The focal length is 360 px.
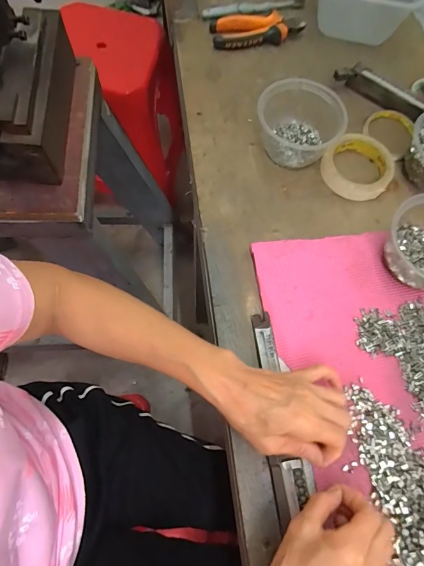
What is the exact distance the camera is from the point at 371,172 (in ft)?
1.702

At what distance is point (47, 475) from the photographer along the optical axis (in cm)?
38.7

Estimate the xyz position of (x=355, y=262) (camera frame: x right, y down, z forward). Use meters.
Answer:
(0.181, -0.024, 0.445)

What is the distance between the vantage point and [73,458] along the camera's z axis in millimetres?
437

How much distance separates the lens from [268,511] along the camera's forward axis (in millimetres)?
345

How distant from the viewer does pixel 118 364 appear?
1.092m

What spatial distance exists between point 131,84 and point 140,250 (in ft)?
1.572

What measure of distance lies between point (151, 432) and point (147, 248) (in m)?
0.772

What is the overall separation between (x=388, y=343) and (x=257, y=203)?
0.241 m

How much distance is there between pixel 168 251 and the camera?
1.034 meters

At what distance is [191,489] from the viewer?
54.9cm

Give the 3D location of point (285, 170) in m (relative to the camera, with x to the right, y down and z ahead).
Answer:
(0.102, -0.155, 0.505)

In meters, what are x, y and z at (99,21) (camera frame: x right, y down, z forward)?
(-0.260, -0.609, 0.899)

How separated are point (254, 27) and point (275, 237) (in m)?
0.351

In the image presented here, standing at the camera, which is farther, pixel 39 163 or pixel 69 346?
pixel 69 346

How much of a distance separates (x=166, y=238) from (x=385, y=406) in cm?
79.6

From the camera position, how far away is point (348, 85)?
564 mm

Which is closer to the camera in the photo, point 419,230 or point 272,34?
point 419,230

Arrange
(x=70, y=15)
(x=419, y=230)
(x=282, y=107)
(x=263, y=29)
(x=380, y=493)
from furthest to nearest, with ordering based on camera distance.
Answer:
1. (x=70, y=15)
2. (x=263, y=29)
3. (x=282, y=107)
4. (x=419, y=230)
5. (x=380, y=493)

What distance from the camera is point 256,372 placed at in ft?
1.096

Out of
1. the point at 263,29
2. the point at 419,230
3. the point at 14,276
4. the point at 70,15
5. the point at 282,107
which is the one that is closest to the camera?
the point at 14,276

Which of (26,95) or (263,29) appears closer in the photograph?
(26,95)

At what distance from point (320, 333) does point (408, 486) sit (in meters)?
0.177
